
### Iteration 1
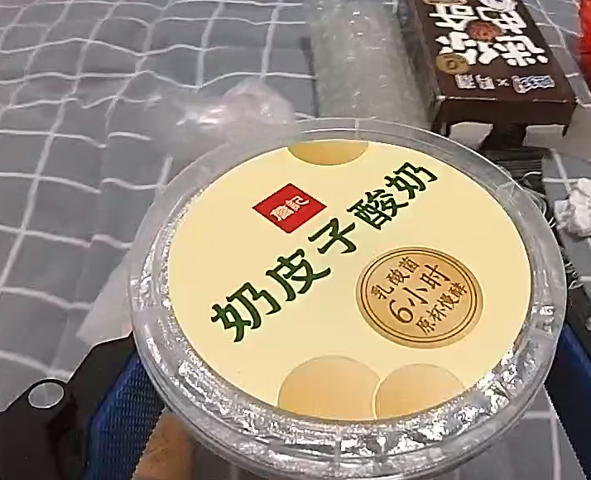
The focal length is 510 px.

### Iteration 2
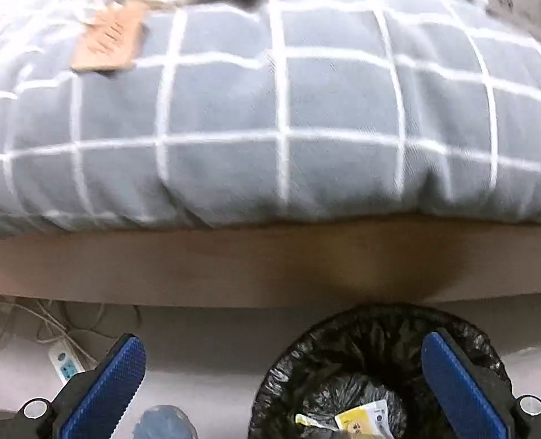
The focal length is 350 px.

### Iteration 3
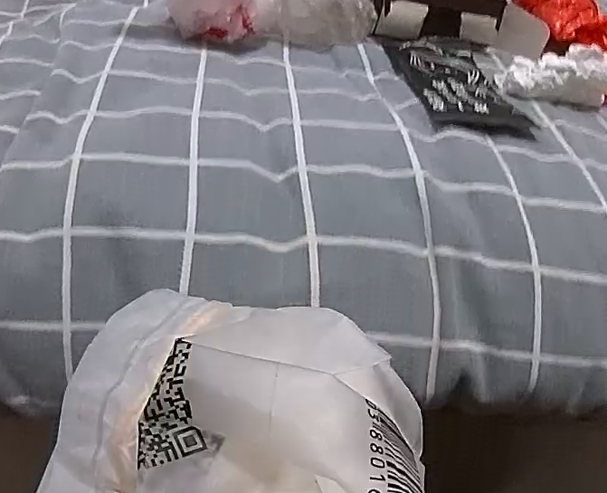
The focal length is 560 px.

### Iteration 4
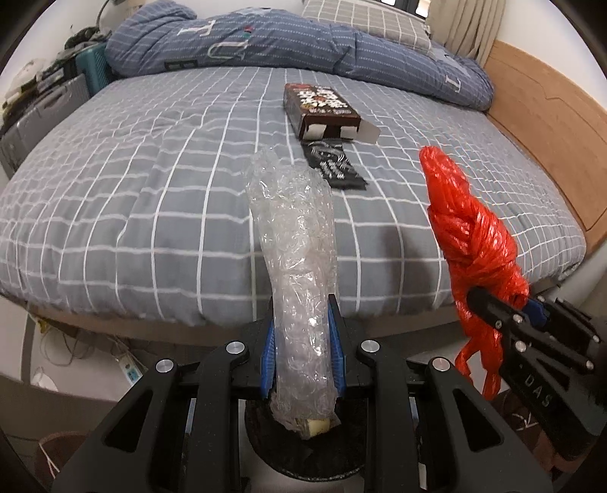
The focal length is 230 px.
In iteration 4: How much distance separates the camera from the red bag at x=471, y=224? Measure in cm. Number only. 13.0
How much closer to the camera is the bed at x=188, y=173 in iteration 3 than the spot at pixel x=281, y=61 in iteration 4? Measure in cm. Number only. 42.0
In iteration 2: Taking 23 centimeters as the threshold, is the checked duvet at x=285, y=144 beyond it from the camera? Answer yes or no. no
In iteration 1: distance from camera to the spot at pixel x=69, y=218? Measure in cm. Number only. 26.9
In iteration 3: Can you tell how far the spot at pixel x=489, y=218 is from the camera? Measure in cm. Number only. 23.0
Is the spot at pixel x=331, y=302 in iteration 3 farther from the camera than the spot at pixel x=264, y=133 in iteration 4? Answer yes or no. no
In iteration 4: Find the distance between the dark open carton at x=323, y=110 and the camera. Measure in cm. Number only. 29.3
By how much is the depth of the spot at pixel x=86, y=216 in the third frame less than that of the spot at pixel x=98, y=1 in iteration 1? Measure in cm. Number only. 19.9
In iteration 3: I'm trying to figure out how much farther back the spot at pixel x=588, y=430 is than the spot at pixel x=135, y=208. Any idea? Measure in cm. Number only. 7.8
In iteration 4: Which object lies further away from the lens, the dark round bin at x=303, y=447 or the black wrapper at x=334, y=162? dark round bin
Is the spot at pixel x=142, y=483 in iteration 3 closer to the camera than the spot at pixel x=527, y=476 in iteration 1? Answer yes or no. yes
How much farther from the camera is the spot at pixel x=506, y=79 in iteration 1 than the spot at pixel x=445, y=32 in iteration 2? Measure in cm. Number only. 14.0
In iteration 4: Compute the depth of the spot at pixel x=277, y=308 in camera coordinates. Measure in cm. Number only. 9.8
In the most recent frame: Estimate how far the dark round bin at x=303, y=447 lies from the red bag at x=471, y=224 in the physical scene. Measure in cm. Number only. 54.3
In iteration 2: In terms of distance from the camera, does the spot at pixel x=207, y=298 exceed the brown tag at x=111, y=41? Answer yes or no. yes
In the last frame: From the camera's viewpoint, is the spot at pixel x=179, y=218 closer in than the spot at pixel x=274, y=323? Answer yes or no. no
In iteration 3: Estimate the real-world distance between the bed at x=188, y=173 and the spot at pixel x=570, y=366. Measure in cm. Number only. 17.9
